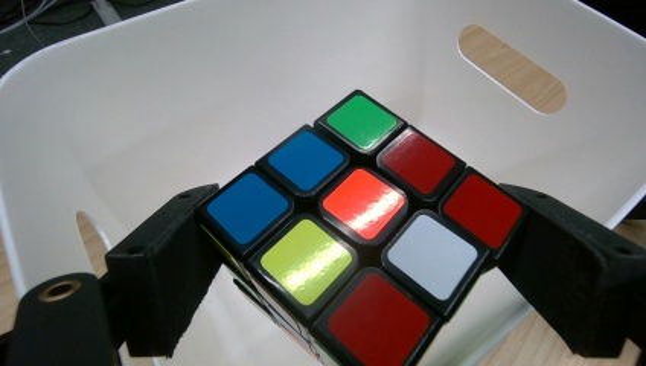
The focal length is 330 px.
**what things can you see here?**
there's a puzzle cube, a white tub, black gripper fingers, a wooden surface and some cables in the corner.

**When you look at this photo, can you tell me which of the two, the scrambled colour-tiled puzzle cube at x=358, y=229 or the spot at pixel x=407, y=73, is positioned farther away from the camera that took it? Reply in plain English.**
It would be the spot at pixel x=407, y=73.

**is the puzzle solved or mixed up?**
mixed up

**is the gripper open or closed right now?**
closed around something

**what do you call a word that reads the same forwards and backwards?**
it's called a palindrome, like 'level'.

